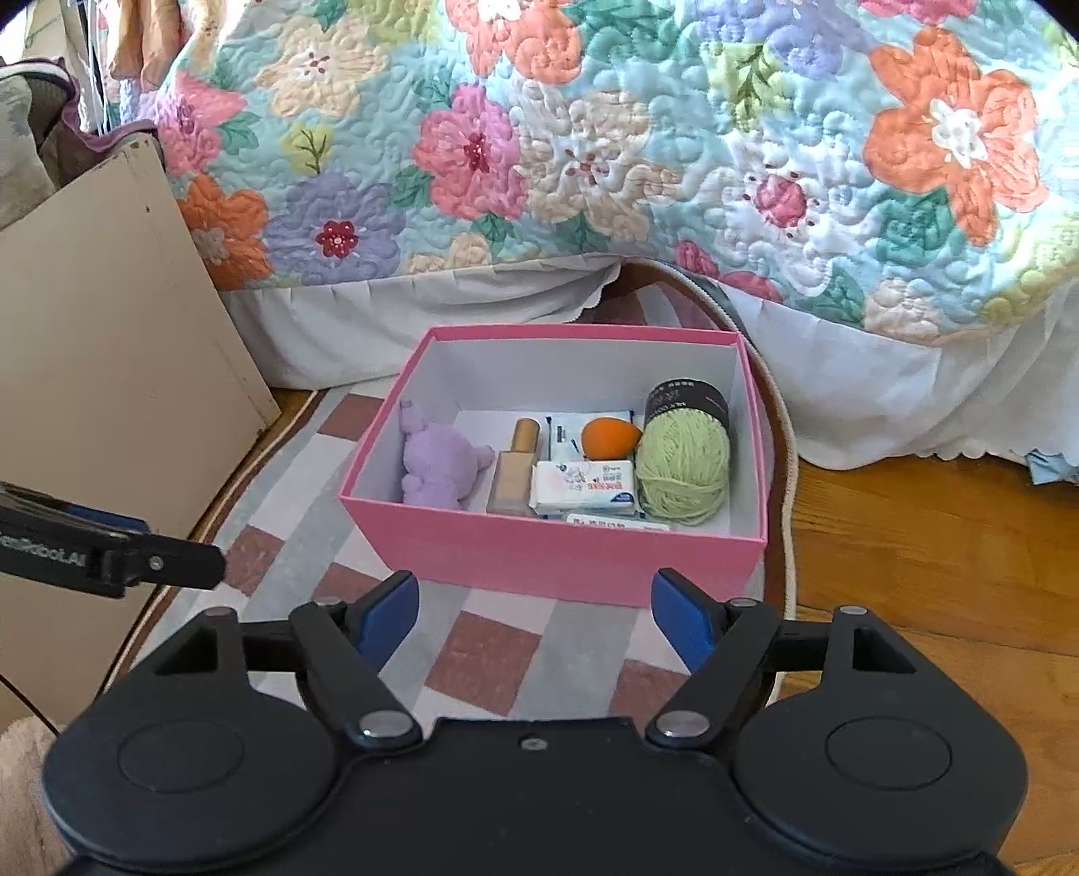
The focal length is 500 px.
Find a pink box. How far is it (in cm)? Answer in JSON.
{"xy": [560, 553], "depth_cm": 31.7}
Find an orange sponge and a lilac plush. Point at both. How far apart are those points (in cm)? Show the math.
Orange sponge: pixel (609, 439), depth ≈ 41.5 cm
Lilac plush: pixel (442, 465), depth ≈ 40.4 cm
Difference in the image plane ≈ 13.9 cm
Depth difference = 41.5 − 40.4 = 1.1 cm
Total distance = √(difference in the image plane² + depth difference²) = √(13.9² + 1.1²) = 13.9 cm
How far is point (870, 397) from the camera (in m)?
0.345
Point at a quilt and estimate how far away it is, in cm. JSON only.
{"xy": [607, 135], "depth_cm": 31.7}
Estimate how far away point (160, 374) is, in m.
0.398
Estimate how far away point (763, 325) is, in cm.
38.1
